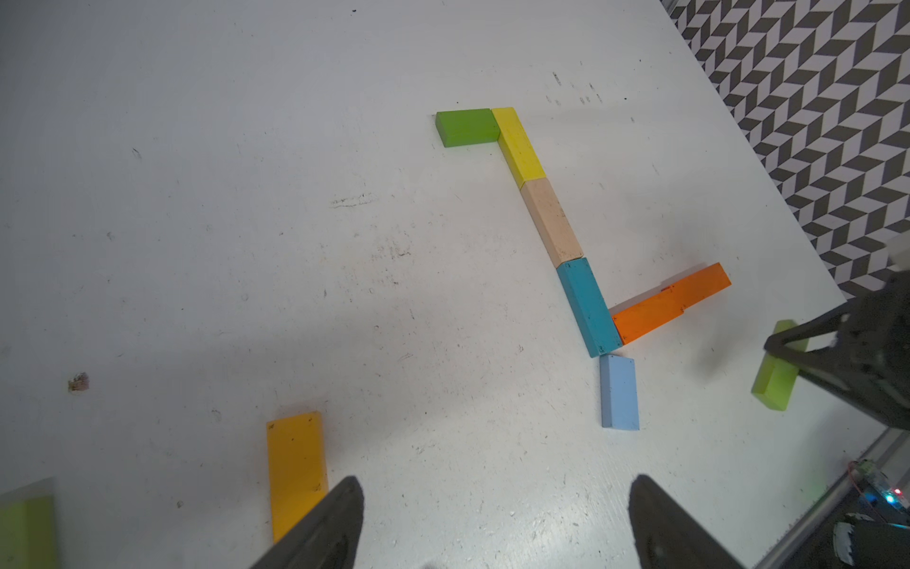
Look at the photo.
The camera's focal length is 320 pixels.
| approach-axis distance from the fingertips to the orange block @ 659,309 (m) | 0.231 |
| forward distance from the gripper tips along the tool axis to the lime green block @ 775,380 (m) | 0.139 |
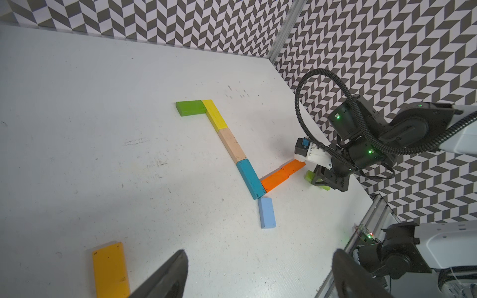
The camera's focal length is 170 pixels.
| approach-axis distance from the fingertips to the yellow block @ 111,279 (m) | 0.059 |
| forward distance from the gripper tips along the tool axis to the lime green block @ 308,176 (m) | 0.327 |
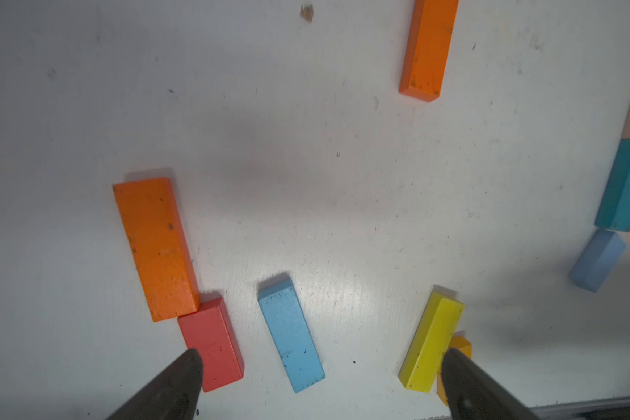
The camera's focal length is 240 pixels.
| approach-axis distance from the fingertips to the yellow block @ 443,312 (m) | 0.104 |
| forward distance from the gripper tips along the tool axis to the red block @ 206,327 (m) | 0.064 |
